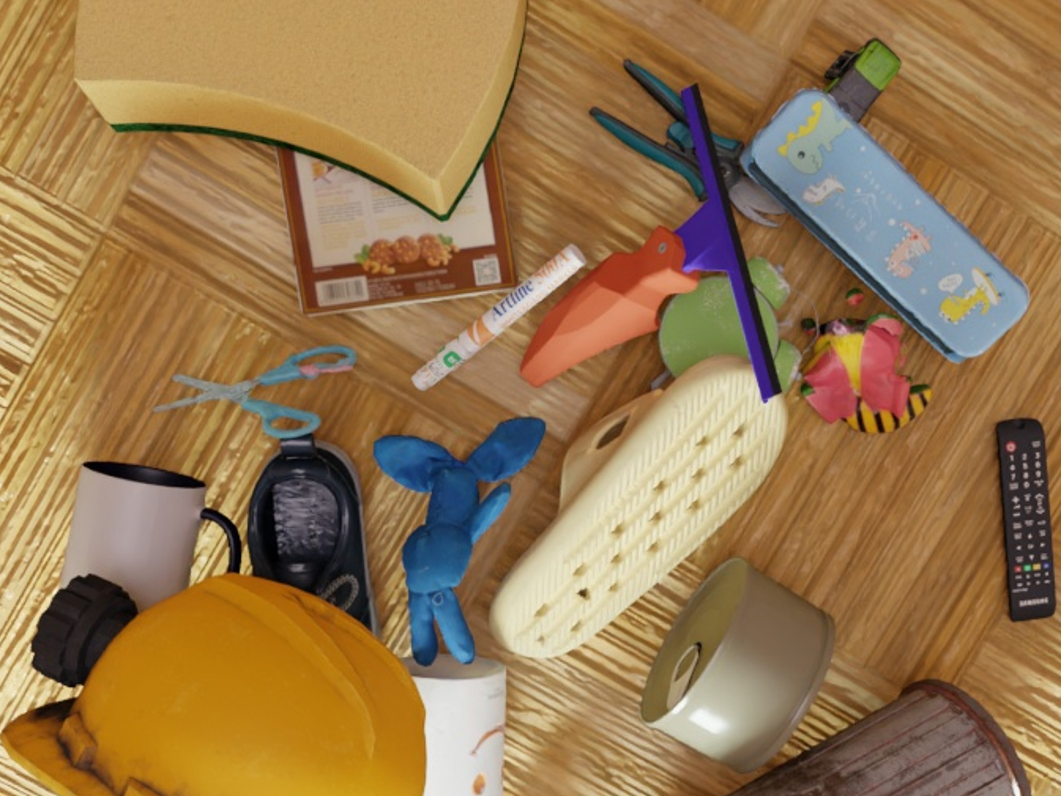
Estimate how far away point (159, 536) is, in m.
0.90
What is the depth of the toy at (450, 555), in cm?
95.7
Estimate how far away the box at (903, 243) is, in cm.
95.3
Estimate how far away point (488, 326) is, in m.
0.94
